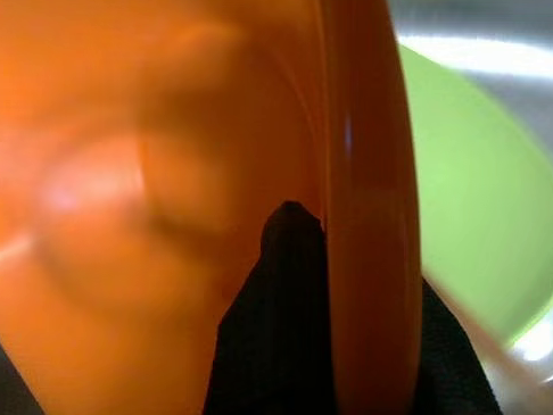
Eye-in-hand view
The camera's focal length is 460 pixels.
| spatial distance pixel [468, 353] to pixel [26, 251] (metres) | 0.158 |
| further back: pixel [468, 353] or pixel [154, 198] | pixel [154, 198] |
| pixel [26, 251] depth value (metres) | 0.168 |
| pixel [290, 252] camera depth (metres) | 0.074 |
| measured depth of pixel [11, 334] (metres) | 0.162 |
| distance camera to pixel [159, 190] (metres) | 0.155 |
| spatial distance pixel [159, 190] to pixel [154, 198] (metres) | 0.004 |
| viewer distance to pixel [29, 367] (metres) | 0.156 |
